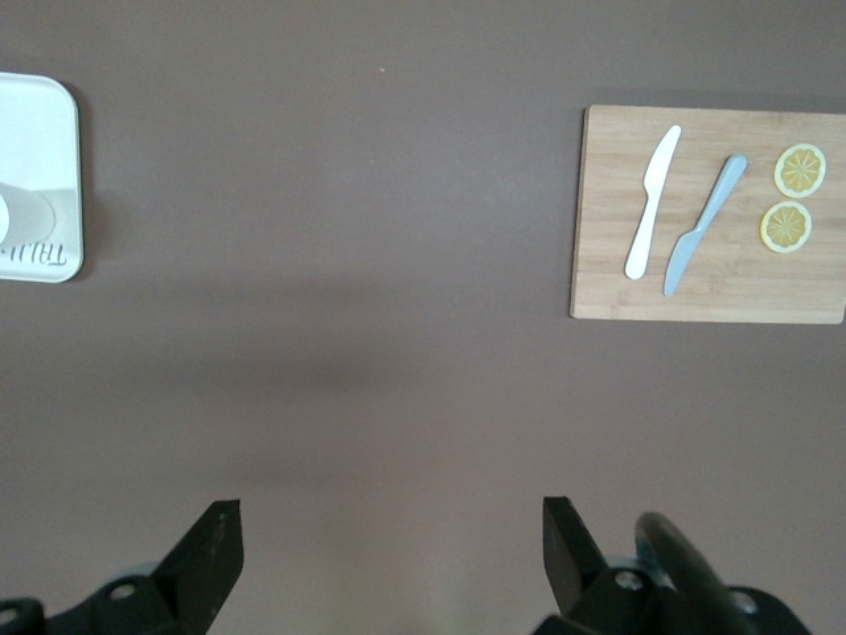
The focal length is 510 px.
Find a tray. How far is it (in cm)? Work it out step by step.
Location: (46, 146)
Edge pixels: (42, 77), (42, 282)
Apparent size = 282 − 77 = 205 px
Actual size ≈ 22.1 cm
Depth = focal length × actual size ÷ apparent size = 510 × 22.1 ÷ 205 = 55.0 cm
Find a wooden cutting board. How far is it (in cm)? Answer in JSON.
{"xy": [714, 218], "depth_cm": 58.6}
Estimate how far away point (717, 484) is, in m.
0.657
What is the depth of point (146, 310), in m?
0.595
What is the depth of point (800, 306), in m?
0.611
